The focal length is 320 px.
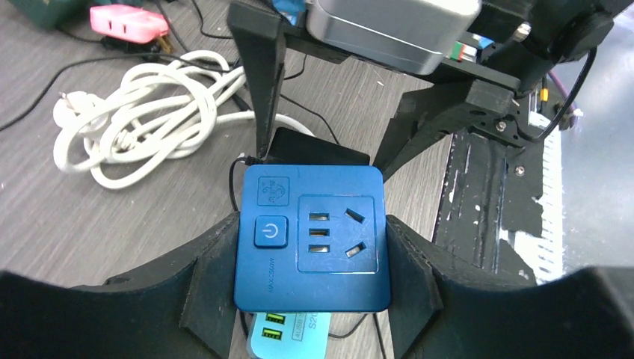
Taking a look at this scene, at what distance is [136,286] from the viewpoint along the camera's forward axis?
64 mm

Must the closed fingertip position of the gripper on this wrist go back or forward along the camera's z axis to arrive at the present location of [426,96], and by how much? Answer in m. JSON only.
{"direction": "forward", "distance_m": 0.043}

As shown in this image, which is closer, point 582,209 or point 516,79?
point 516,79

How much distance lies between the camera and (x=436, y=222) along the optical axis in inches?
12.07

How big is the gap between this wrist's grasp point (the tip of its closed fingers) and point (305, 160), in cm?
7.7

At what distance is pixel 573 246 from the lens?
1.040 ft

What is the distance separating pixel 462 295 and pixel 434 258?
2.8 cm

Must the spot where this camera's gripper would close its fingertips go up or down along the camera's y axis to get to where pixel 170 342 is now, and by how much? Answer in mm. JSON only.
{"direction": "down", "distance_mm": 18}

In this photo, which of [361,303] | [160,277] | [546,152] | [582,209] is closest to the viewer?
[160,277]

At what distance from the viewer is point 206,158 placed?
29.2 centimetres

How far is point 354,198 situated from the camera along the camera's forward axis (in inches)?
5.13

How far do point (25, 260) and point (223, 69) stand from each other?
8.93 inches

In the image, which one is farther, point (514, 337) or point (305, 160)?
point (305, 160)

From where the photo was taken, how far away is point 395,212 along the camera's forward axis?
302 mm

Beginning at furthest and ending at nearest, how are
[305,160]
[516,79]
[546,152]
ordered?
[546,152]
[305,160]
[516,79]

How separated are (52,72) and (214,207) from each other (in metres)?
0.206

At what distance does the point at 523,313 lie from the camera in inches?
1.90

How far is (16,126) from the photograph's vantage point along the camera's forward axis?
0.273m

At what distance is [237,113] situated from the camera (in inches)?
11.96

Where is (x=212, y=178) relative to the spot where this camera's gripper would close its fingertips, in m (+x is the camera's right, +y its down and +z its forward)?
(-0.089, -0.021, 0.135)

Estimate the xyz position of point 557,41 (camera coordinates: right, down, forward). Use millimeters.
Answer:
(230, -134, 305)

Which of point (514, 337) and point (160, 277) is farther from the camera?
point (160, 277)

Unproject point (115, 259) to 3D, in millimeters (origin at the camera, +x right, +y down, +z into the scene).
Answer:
(-152, 59, 242)

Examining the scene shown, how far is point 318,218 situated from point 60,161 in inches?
7.53

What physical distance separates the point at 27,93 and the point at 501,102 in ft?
1.233

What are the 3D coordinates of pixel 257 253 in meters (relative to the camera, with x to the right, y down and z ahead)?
(-0.022, 0.027, 0.122)
